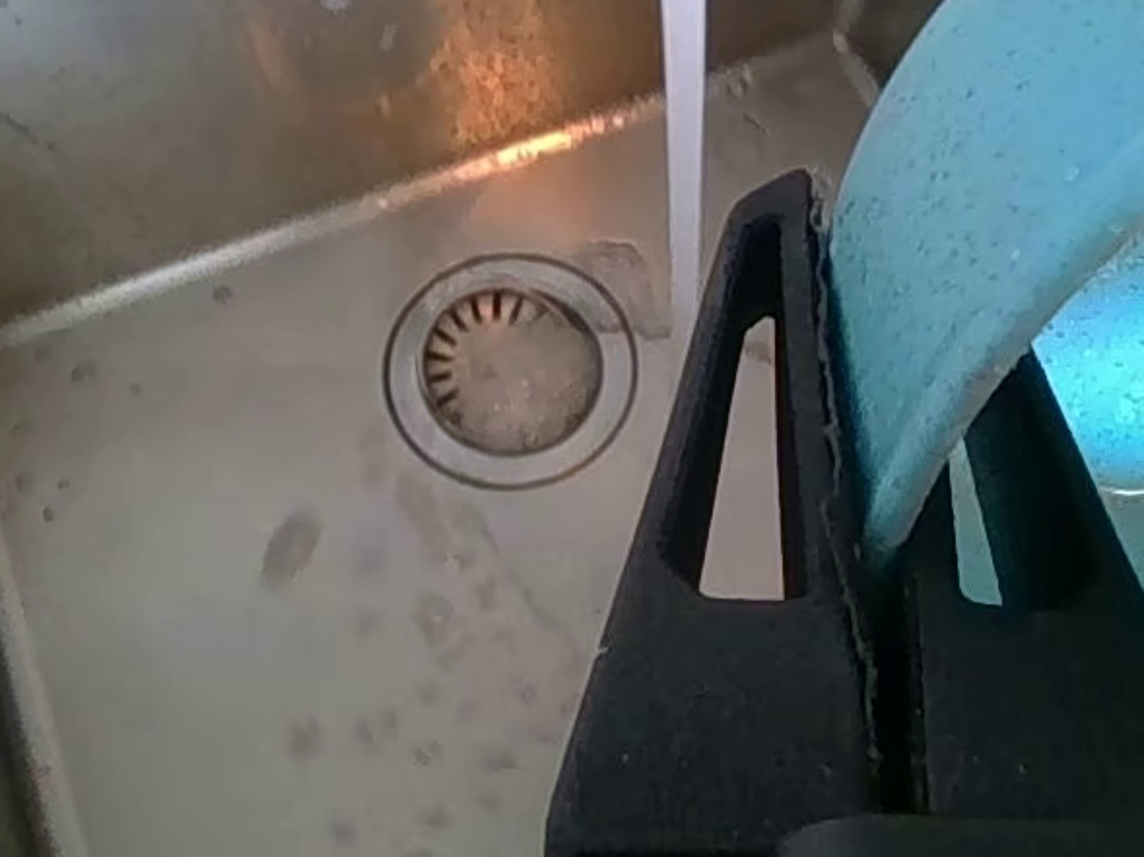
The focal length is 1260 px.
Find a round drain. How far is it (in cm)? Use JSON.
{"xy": [505, 368], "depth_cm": 59.1}
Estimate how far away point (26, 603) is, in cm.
52.0
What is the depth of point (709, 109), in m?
0.662
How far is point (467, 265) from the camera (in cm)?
61.1
